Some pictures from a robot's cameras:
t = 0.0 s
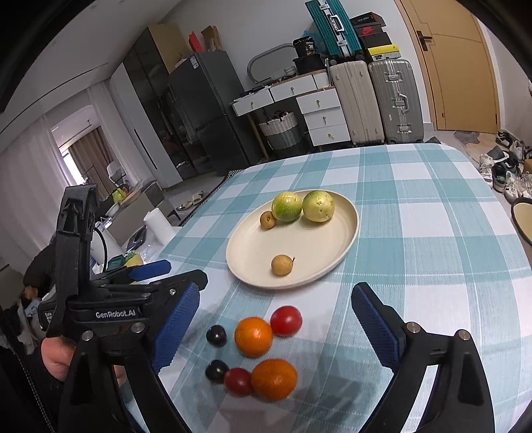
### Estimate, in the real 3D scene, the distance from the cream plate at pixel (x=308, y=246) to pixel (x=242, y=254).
About 10.2 centimeters, straight-line.

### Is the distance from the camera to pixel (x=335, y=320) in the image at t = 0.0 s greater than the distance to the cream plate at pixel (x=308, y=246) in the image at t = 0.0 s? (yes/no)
no

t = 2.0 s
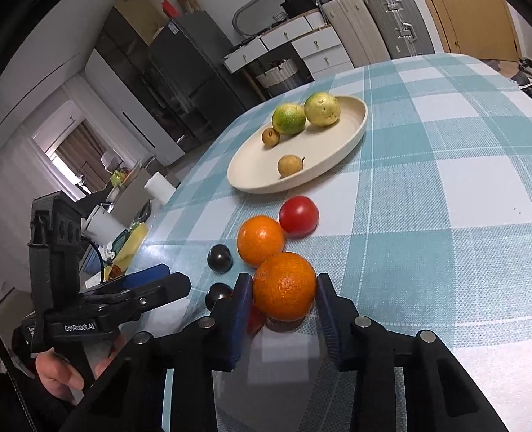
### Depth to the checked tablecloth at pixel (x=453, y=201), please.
11.5 centimeters from the camera.

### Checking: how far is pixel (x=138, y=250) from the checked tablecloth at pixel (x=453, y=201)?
Roughly 50.2 centimeters.

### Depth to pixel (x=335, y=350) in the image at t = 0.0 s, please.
Close to 16.3 centimeters.

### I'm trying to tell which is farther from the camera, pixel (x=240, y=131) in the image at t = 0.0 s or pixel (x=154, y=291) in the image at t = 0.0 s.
Pixel (x=240, y=131) in the image at t = 0.0 s is farther.

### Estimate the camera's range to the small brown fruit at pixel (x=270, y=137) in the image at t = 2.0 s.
Its depth is about 30.9 centimeters.

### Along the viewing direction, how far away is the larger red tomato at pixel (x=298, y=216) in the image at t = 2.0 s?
About 16.5 centimeters.

